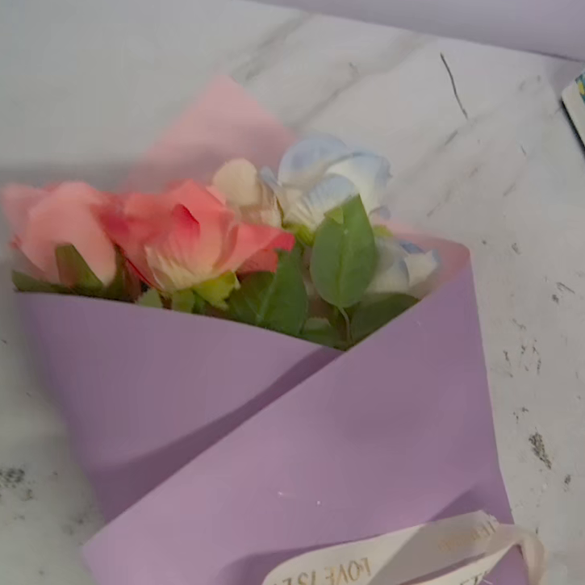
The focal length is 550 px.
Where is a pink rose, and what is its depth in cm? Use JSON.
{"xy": [52, 215], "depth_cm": 25.7}
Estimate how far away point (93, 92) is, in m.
0.341
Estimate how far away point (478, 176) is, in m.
0.494
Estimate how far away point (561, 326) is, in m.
0.479
